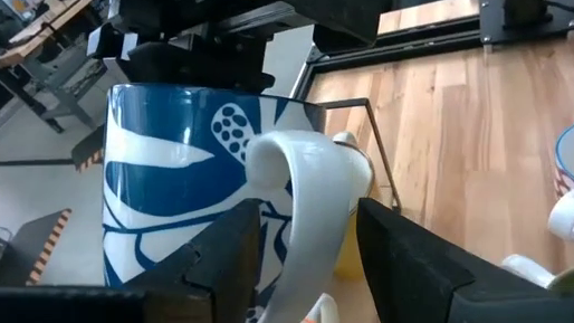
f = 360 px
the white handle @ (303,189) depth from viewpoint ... 9 centimeters
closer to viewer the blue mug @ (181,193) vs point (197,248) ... Point (197,248)
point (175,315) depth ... 4 centimeters
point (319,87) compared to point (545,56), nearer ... Point (545,56)
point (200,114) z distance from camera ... 10 centimeters
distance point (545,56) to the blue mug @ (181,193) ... 62 centimeters
